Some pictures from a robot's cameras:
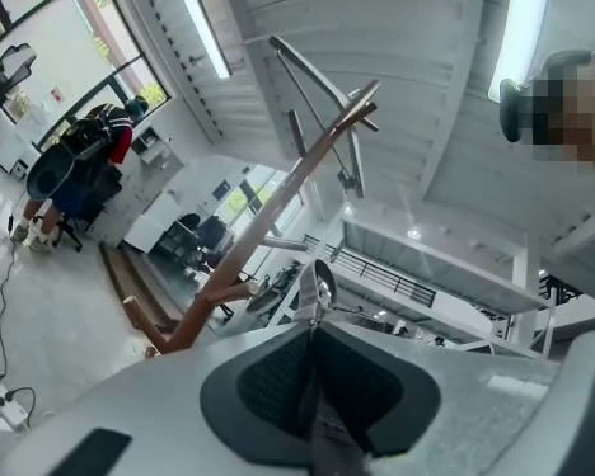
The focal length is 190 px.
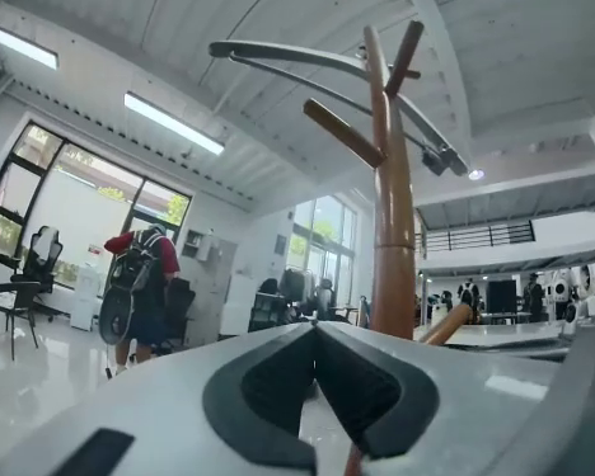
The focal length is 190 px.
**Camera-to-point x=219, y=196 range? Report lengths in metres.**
3.67

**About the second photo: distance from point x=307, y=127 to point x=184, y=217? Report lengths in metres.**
2.69

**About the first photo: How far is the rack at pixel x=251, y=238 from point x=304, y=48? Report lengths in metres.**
2.13

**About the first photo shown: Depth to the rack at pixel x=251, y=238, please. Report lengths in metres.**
0.29

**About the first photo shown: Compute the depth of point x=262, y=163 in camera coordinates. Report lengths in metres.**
3.11

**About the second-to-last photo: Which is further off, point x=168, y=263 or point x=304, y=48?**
point x=168, y=263

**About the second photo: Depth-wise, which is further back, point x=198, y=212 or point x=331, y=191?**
point x=198, y=212

